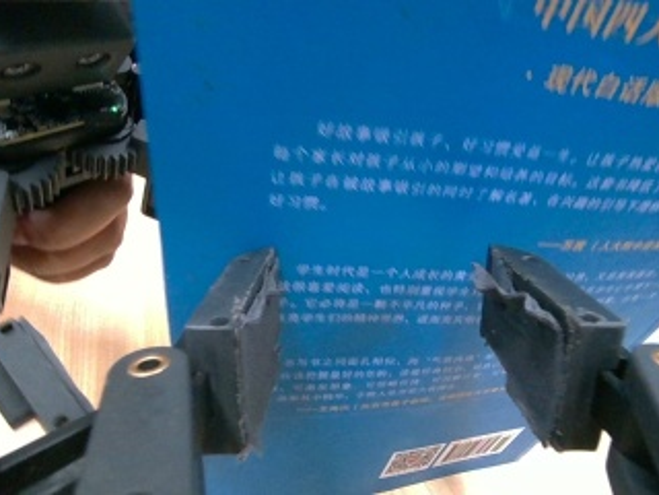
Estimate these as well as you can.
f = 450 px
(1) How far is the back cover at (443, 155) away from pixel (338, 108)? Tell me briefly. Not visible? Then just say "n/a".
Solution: ~2.6 centimeters
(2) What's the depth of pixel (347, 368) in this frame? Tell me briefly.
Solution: Looks like 14.5 centimeters.
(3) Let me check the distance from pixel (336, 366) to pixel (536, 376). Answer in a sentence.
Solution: It's about 7.1 centimeters.
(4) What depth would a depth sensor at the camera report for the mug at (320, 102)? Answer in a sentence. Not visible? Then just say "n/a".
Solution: n/a
